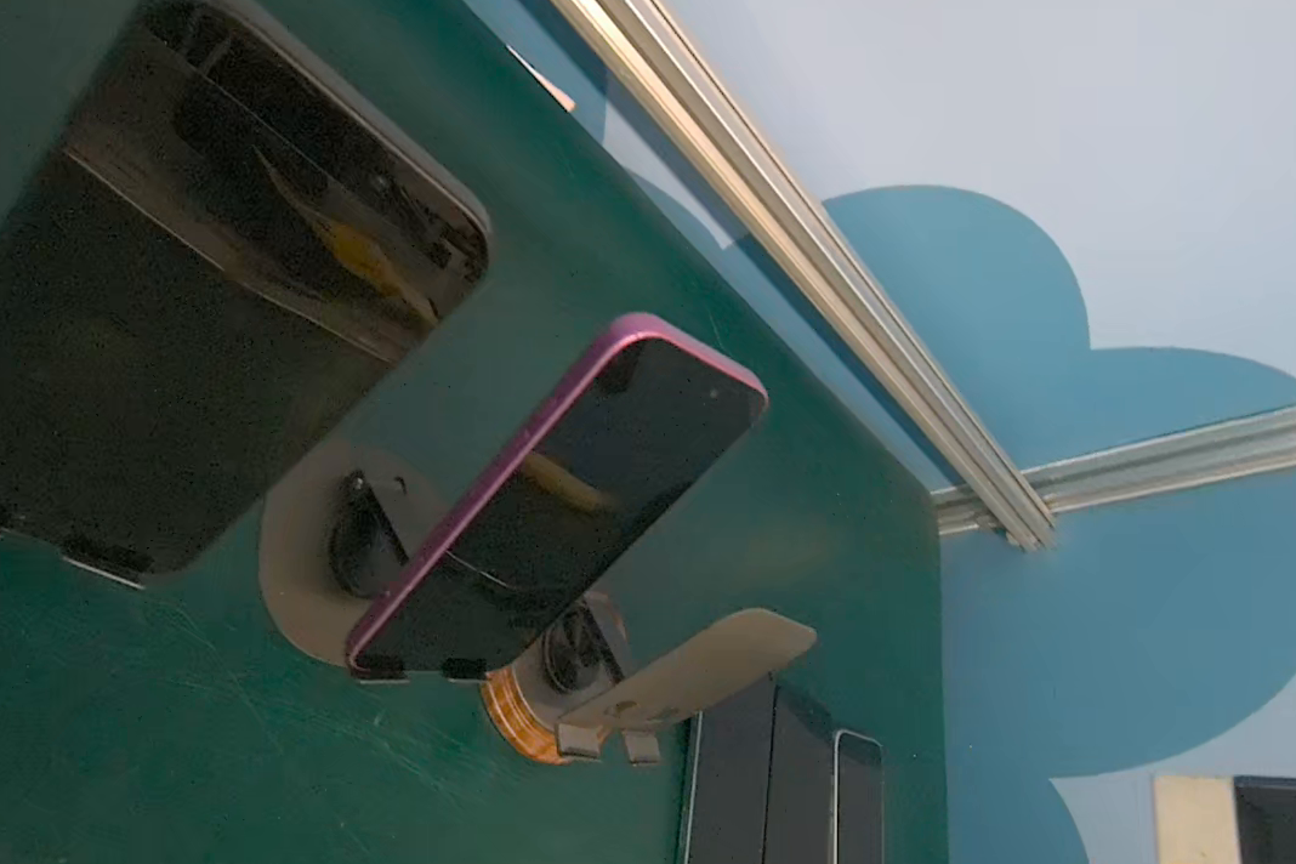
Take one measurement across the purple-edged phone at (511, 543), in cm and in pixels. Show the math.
Real size ≈ 15.0 cm
Edges: (377, 679), (708, 347)
Size in the image = √((708 − 377)² + (679 − 347)²) = 469 px
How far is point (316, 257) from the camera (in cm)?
16.2
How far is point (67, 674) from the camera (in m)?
0.237
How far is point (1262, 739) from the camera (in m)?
0.639
